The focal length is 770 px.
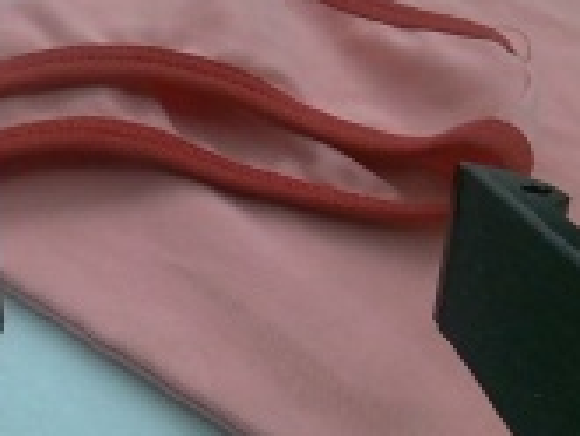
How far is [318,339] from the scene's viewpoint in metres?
0.161

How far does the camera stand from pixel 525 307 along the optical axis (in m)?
0.095

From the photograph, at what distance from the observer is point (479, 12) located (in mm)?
243

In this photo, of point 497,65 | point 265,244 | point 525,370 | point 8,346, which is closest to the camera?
point 525,370

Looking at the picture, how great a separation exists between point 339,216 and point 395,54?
0.162 feet

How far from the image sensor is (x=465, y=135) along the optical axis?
0.175 meters

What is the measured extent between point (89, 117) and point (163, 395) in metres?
0.063

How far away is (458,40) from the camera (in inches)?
7.91

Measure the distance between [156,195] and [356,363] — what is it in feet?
0.186

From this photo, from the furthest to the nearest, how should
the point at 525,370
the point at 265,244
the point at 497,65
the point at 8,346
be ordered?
the point at 497,65
the point at 265,244
the point at 8,346
the point at 525,370

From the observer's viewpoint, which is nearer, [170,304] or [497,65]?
[170,304]

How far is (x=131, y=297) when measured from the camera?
6.22 inches

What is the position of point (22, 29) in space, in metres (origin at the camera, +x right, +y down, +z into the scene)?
(-0.063, -0.045, 0.173)

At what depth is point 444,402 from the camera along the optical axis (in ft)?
0.518

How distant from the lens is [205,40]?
183 mm

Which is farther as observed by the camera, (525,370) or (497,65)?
(497,65)

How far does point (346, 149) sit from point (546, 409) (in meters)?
0.102

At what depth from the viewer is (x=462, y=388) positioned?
0.528 ft

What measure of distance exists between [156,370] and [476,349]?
7.0 centimetres

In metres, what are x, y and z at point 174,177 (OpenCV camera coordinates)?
(-0.027, -0.009, 0.173)

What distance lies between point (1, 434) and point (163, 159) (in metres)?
0.068

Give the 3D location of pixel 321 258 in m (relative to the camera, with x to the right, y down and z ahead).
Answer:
(0.006, 0.009, 0.173)

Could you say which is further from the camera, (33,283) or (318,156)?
(318,156)
